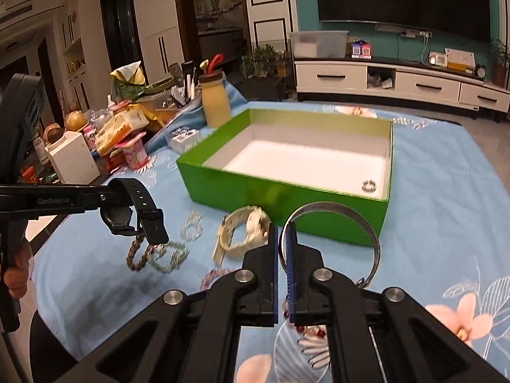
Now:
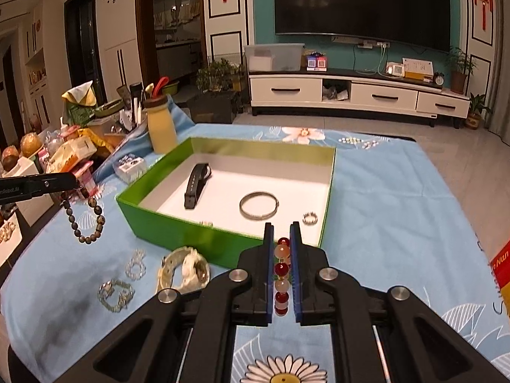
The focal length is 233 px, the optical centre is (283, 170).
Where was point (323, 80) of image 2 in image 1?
[368, 67]
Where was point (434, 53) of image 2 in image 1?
[476, 45]
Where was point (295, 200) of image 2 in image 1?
[354, 169]
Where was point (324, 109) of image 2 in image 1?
[369, 97]
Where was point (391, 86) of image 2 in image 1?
[434, 76]
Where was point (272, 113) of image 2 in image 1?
[317, 99]
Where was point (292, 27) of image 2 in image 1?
[335, 15]
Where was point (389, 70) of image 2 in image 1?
[432, 60]
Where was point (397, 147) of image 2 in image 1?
[445, 129]
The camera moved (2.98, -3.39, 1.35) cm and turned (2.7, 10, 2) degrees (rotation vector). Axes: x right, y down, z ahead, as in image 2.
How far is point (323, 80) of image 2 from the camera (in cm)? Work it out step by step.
Match in image 1: (368, 67)
Lens distortion: too large to triangulate
Depth by eye ≈ 185.8 cm
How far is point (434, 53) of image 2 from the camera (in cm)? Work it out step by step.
Match in image 1: (476, 45)
Lens distortion: too large to triangulate
Depth by eye ≈ 168.7 cm
